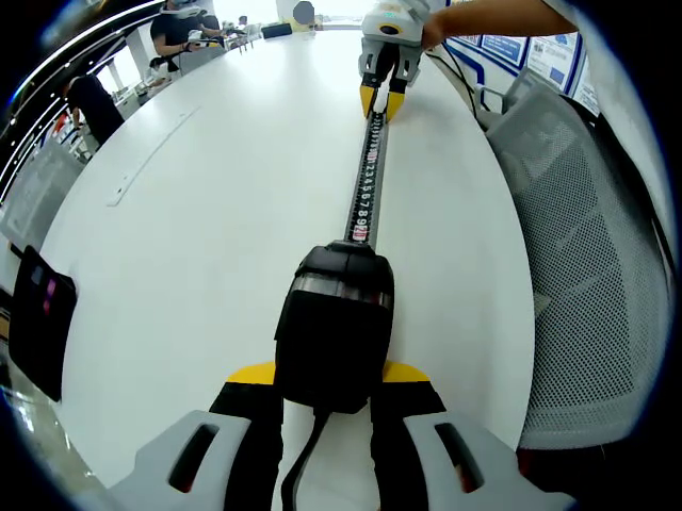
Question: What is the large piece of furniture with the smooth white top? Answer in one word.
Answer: Table

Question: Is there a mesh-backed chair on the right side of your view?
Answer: Yes, there is.

Question: Work out how far the black tape measure case seen at (336, 329) is from the camera's viewpoint. In inches, please. Digits only.
Answer: 3.0

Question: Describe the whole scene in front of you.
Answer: My gripper is holding a black tape measure over a long white table, and its blade is pulled out towards another gripper with yellow tips at the far end. A grey mesh chair stands to the right, with posters on the wall behind. People are visible in the background on the left, in a bright room.

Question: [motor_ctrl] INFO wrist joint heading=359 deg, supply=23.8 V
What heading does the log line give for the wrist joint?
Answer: 359 deg

